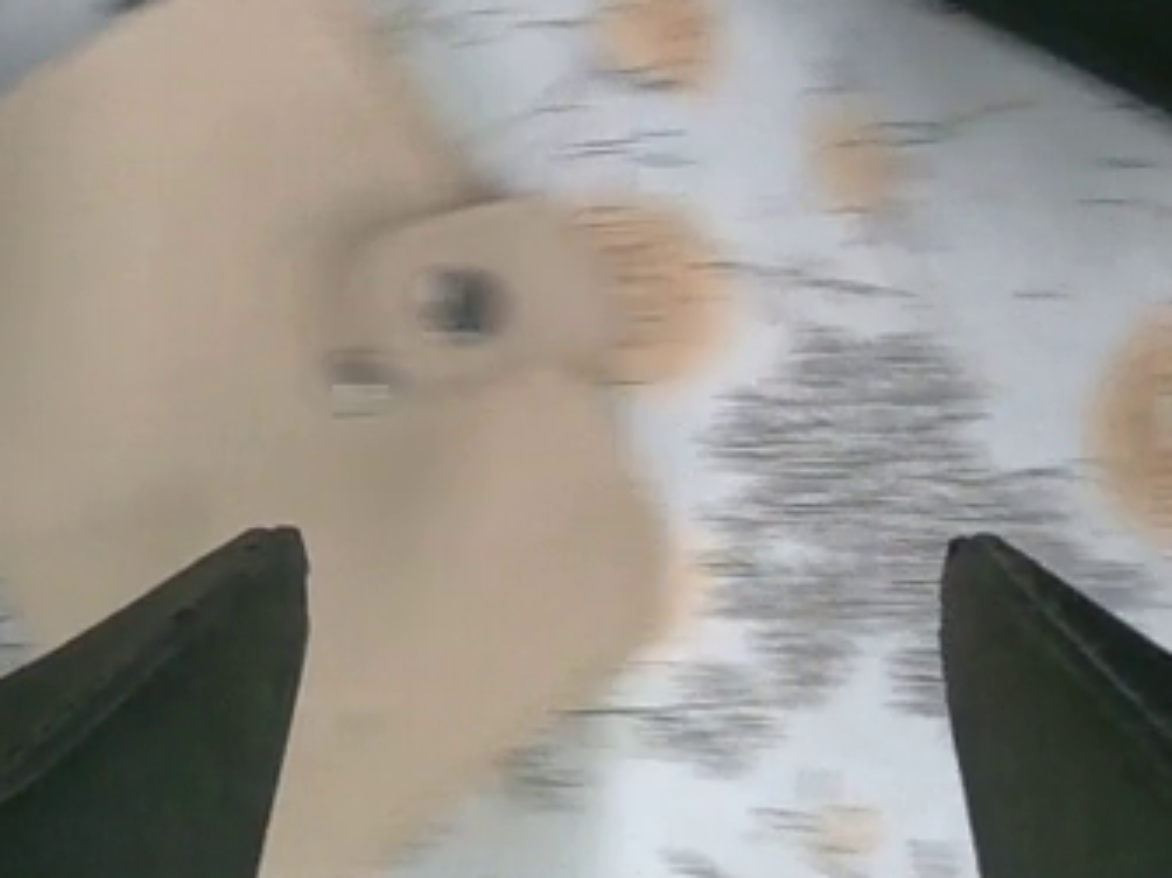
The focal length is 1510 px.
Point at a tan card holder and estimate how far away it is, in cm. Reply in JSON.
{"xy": [190, 316], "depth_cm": 19.1}
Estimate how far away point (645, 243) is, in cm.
22.5
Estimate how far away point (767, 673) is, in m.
0.231
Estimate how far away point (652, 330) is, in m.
0.225
